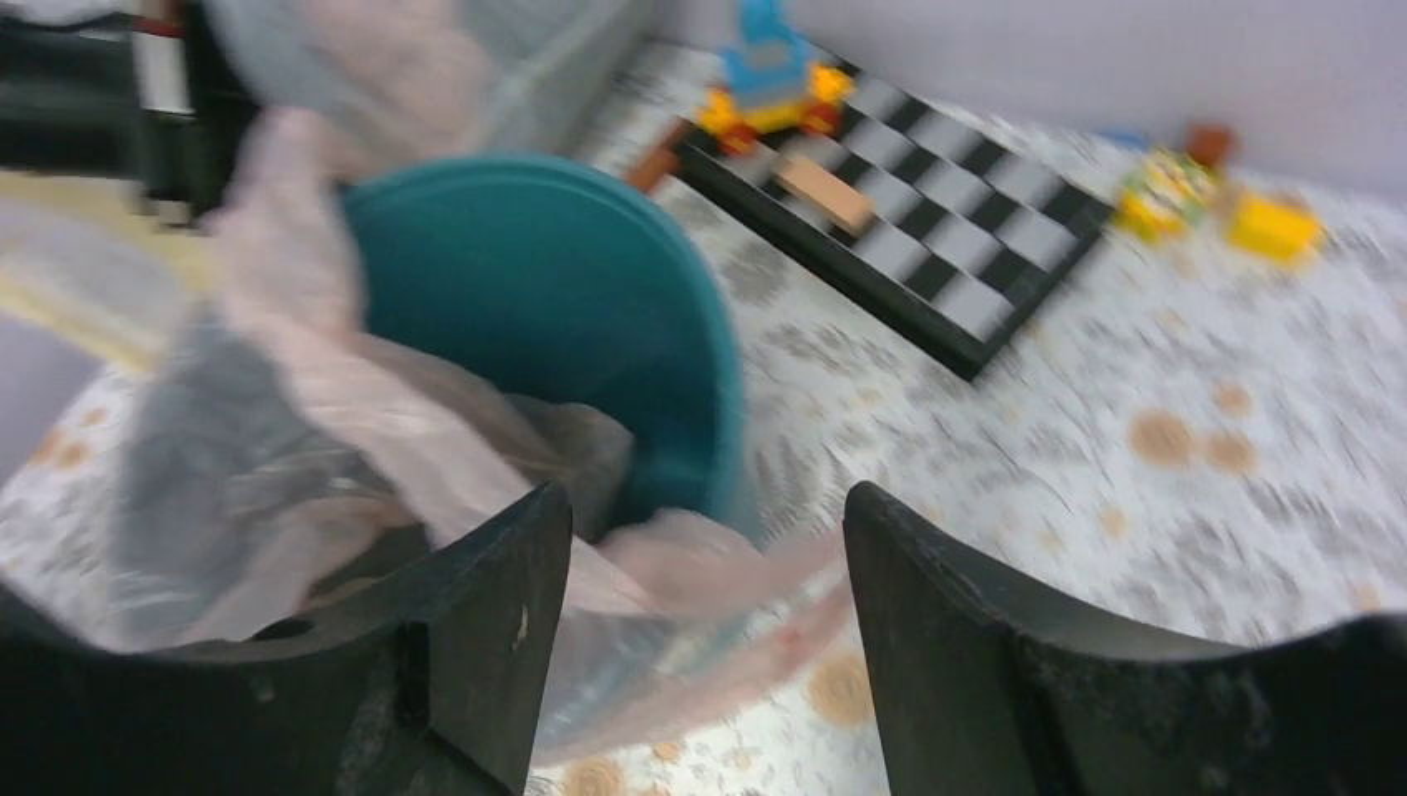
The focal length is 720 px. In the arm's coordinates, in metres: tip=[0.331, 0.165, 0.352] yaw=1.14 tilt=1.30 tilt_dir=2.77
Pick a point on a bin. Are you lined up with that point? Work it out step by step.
Bin: at (566, 314)
Spot straight below the gripper: (766, 578)
Error right in the picture ≈ -0.108 m
Error up in the picture ≈ 0.151 m
Picture right, in the arm's axes = (cos(yaw), sin(yaw)) = (cos(1.14), sin(1.14)) = (0.418, 0.909)
Picture up, in the arm's axes = (-sin(yaw), cos(yaw)) = (-0.909, 0.418)
Move = error right × picture right + error up × picture up = -0.108 × (0.418, 0.909) + 0.151 × (-0.909, 0.418) = (-0.182, -0.035) m
Target = tip + move = (0.331, 0.165) + (-0.182, -0.035) = (0.149, 0.130) m
Length of the move = √((-0.182)² + (-0.035)²) = 0.185 m
Lined up (within 0.02 m)? 0.185 ≥ 0.02, so no
